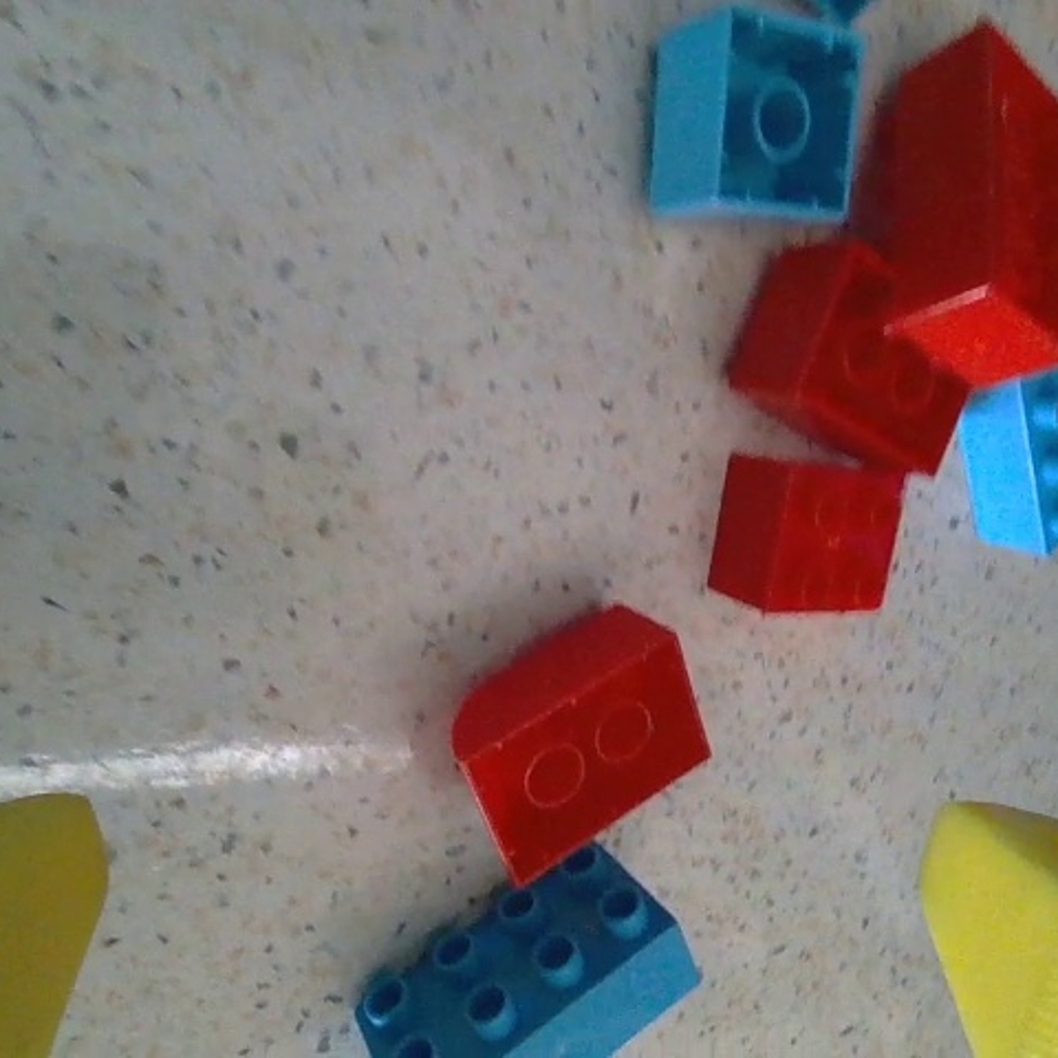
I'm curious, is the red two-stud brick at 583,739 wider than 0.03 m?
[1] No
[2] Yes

[2] Yes

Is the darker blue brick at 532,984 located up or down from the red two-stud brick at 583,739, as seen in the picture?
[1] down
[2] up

[1] down

